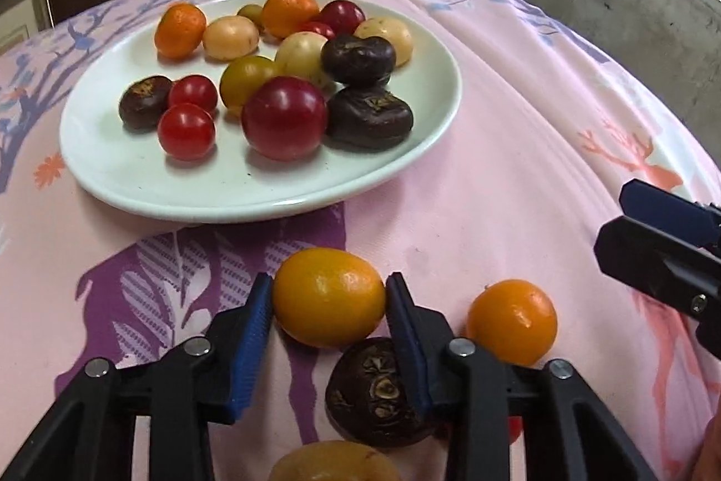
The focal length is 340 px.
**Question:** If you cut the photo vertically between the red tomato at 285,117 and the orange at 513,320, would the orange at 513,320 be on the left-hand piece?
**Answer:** no

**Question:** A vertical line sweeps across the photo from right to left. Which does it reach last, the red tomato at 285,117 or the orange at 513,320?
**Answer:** the red tomato

